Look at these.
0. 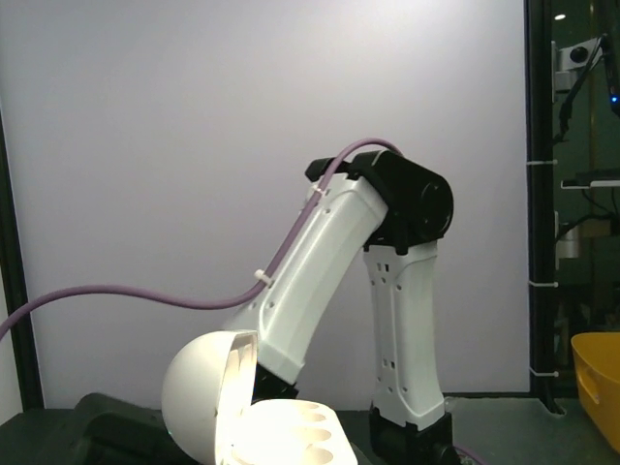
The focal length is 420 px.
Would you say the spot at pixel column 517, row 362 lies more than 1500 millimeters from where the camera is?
no
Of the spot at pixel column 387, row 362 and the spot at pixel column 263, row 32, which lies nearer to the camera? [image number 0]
the spot at pixel column 387, row 362
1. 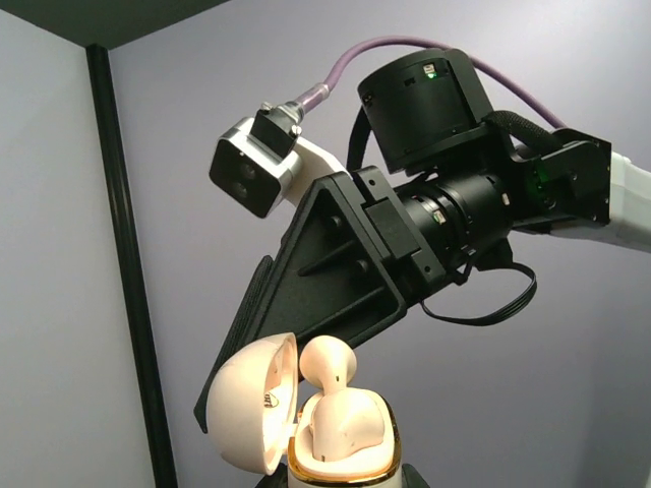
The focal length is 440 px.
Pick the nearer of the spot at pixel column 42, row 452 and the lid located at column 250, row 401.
the lid located at column 250, row 401
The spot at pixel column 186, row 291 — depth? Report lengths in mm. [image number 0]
about 800 millimeters
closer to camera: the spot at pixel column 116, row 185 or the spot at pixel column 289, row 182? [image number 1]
the spot at pixel column 289, row 182
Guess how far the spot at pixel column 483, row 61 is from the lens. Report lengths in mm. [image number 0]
about 712 millimeters
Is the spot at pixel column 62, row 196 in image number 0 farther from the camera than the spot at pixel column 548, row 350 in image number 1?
yes
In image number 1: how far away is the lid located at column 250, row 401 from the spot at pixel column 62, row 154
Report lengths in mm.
about 854 millimeters
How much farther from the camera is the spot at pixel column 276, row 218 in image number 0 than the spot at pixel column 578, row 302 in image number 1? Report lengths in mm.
172 millimeters
